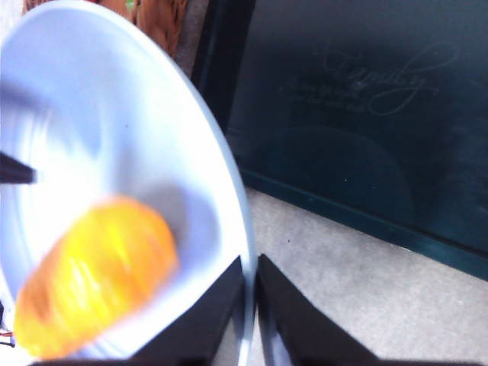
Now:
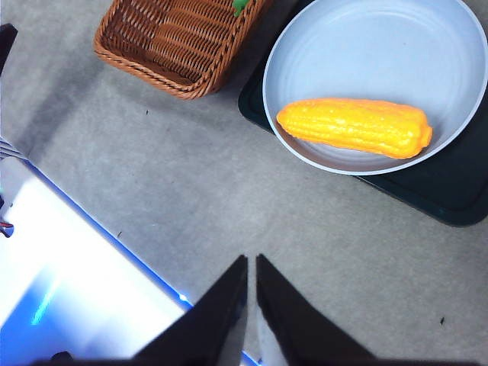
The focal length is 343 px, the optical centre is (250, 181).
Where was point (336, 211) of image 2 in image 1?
[343, 291]
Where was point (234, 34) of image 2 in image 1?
hidden
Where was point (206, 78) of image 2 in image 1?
hidden
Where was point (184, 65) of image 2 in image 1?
hidden
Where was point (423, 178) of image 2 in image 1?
[476, 217]
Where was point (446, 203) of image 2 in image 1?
out of view
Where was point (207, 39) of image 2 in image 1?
hidden
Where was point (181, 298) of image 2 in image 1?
out of view
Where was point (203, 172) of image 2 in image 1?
hidden
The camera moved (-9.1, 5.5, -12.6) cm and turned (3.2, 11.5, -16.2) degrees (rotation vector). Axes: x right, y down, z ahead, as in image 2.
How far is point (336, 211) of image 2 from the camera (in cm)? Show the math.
Match in image 1: (343, 291)
Lens distortion: small
Corrected for the turn = (343, 291) rotated by (-3.2, -11.5, 16.2) degrees = (238, 321)
Shift in y = 321 − 211 = 110 px
Pixels from centre = 321 − 181 = 140 px
Depth = (focal length × move down − pixels from centre × move ahead) ÷ shift = (343 × 5.5 − 140 × (-12.6)) ÷ 110 = (1886.5 − (-1764)) ÷ 110 = 3650.5 ÷ 110 = 33.2 cm
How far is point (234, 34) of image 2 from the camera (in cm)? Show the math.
Match in image 1: hidden, so can't triangulate
Depth ≈ 34.9 cm
